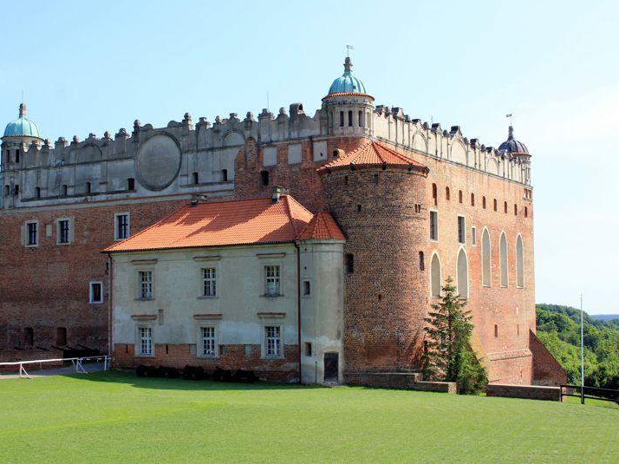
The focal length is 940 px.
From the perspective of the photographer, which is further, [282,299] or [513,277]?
[513,277]

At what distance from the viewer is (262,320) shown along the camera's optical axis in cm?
4010

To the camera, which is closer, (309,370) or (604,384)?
(309,370)

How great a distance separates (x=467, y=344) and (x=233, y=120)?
18090mm

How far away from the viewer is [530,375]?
6110 cm

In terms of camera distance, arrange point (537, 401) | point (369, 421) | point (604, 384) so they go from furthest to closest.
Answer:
point (604, 384), point (537, 401), point (369, 421)

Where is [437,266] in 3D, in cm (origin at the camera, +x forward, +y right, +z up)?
(4537, 620, -168)

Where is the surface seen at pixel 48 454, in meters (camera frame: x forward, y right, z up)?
(20.06, -5.60, -4.78)

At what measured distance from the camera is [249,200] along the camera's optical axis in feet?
145

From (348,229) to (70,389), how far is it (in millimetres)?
12936

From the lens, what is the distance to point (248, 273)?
40.7m

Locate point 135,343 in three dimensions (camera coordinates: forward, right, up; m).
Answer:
(43.40, -8.06, -5.15)

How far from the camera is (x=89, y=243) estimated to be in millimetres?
54342

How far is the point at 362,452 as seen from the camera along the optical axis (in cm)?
2047

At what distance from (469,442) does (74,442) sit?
9189 mm

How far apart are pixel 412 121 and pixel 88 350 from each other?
844 inches

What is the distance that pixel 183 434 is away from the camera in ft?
76.2

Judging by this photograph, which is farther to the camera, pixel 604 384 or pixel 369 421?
pixel 604 384

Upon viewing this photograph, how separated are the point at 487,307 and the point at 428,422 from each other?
31.8m

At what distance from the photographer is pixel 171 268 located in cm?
4293

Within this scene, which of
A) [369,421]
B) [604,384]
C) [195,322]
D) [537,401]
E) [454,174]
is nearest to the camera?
[369,421]

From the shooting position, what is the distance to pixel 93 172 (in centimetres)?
5489

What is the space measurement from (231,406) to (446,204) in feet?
82.1
